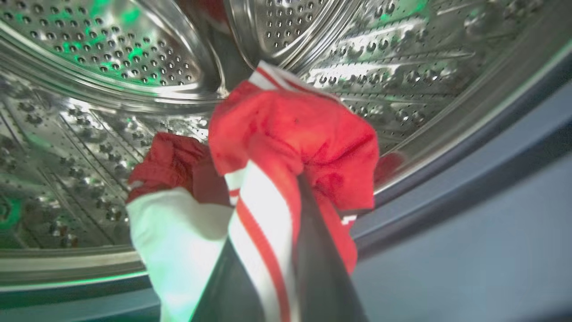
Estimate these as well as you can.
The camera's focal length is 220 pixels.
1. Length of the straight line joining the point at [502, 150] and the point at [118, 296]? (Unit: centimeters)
Approximately 23.3 cm
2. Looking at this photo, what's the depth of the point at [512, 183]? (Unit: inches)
Approximately 4.3 in
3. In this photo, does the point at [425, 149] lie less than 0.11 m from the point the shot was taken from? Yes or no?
No
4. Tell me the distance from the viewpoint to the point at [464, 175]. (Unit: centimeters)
Approximately 12.6 cm
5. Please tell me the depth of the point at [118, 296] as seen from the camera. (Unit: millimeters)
Approximately 126 mm
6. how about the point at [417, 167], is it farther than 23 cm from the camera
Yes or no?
No
